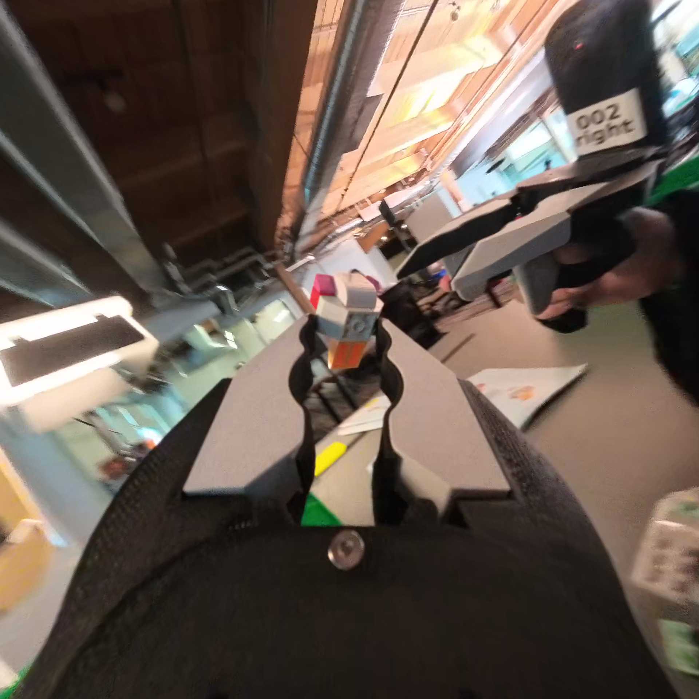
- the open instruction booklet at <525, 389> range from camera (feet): 1.1
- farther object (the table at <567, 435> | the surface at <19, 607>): surface at <19, 607>
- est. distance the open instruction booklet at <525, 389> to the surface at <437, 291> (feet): 9.9
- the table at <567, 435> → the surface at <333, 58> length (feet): 10.7
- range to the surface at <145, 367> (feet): 2.1
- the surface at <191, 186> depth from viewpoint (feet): 11.9
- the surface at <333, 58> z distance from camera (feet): 7.8
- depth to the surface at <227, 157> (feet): 11.7
